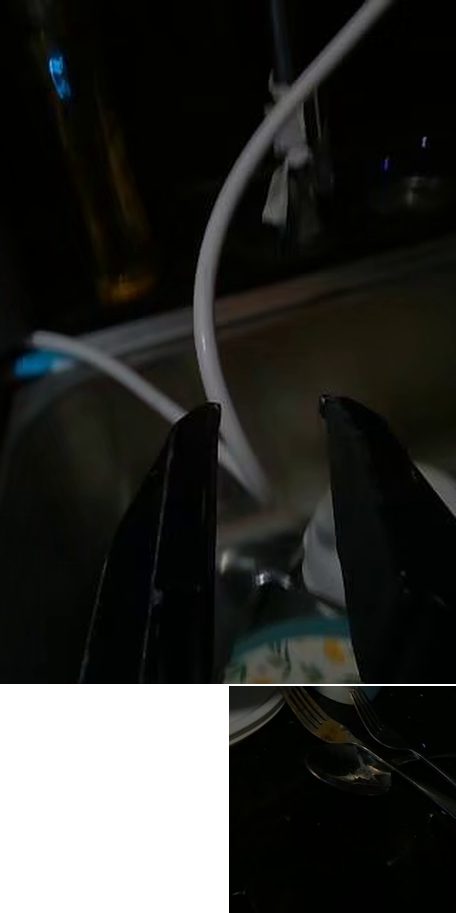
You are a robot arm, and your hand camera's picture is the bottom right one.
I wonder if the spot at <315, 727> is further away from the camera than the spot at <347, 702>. No.
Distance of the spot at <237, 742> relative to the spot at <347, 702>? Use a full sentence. A string stretched from the spot at <347, 702> to the spot at <237, 742> would measure 8.2 centimeters.
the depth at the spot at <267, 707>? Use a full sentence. In camera coordinates, the spot at <267, 707> has a depth of 14.6 centimeters.
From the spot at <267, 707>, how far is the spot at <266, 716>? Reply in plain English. Straight-line distance, the spot at <267, 707> to the spot at <266, 716>: 0.6 centimeters.
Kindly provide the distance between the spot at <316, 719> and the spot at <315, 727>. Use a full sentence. As the crow flies, the spot at <316, 719> to the spot at <315, 727> is 1.0 centimeters.
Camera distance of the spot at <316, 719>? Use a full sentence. The distance between the lens and the spot at <316, 719> is 12.8 centimeters.
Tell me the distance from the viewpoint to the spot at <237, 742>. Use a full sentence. By my estimate, the spot at <237, 742> is 13.2 centimeters from the camera.
